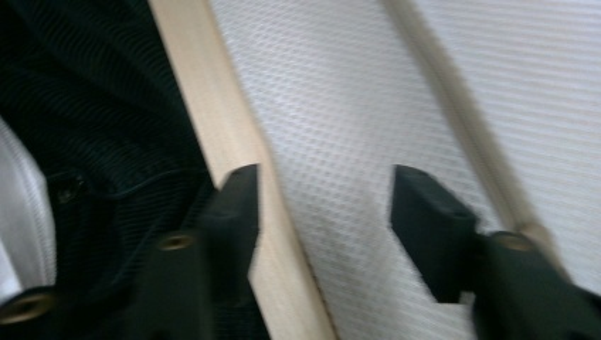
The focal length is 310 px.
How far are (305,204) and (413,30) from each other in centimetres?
9.1

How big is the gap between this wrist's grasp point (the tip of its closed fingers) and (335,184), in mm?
20

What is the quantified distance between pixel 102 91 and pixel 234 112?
0.100 metres

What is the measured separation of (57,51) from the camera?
0.587ft

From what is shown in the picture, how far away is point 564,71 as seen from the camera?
0.406ft

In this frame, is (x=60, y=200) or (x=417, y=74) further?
(x=60, y=200)

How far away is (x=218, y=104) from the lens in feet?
0.480

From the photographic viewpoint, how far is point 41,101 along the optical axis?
0.606 ft

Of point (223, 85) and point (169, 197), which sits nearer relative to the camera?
point (223, 85)

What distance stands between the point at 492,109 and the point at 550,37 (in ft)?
0.129

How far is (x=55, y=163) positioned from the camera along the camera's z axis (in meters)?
0.182

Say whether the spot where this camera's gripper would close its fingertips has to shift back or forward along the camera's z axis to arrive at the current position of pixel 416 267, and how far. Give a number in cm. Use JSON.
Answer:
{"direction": "back", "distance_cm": 2.8}

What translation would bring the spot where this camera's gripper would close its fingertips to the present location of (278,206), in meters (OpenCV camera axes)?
(-0.018, 0.009, 0.022)

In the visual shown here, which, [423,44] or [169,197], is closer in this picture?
[423,44]

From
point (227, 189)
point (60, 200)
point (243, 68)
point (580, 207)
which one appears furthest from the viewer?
point (60, 200)

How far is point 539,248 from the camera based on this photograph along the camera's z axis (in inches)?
2.64

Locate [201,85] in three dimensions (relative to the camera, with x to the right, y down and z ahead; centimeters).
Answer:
(-4.8, -4.1, 15.0)

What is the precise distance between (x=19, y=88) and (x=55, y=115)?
0.083 feet

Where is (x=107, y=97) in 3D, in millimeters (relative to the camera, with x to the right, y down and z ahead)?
(-118, -45, 188)

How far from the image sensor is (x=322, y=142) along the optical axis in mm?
136

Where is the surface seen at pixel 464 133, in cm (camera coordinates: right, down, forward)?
(6.7, -1.5, 12.6)

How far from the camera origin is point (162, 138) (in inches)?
7.47

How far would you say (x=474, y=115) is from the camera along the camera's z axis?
127 millimetres

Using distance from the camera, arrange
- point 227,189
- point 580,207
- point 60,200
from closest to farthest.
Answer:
1. point 227,189
2. point 580,207
3. point 60,200

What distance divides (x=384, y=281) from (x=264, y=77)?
10.4 centimetres

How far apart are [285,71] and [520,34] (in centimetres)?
10.2

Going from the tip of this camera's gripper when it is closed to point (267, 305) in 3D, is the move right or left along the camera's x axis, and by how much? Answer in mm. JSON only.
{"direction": "left", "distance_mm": 23}
